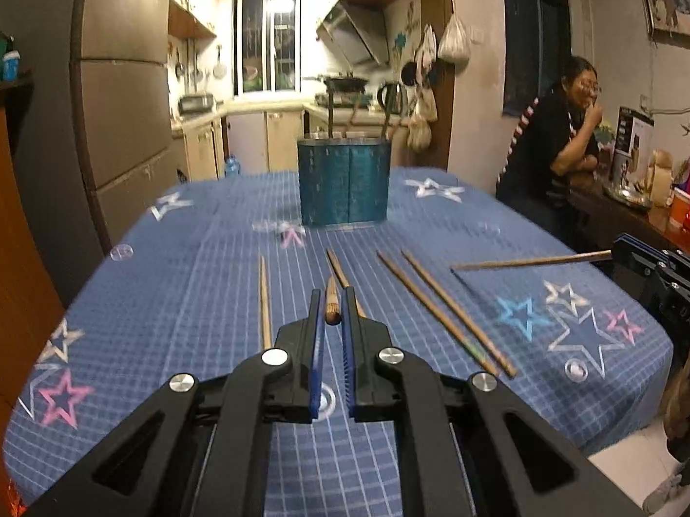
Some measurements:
**Estimate the blue utensil holder at pixel (345, 182)'s real width, not how big it looks in the image. Roughly is fine.**
15 cm

**What's the depth of the blue utensil holder at pixel (345, 182) in this frame? Roughly is fine.**
46 cm

**Tell me the distance between the camera and the blue star tablecloth at pixel (176, 295). Roughly is fine.**
32 cm

**how far is the blue utensil holder at pixel (345, 182) from the blue star tablecloth at pixel (176, 295) in real life
Roughly is fine.**
29 cm

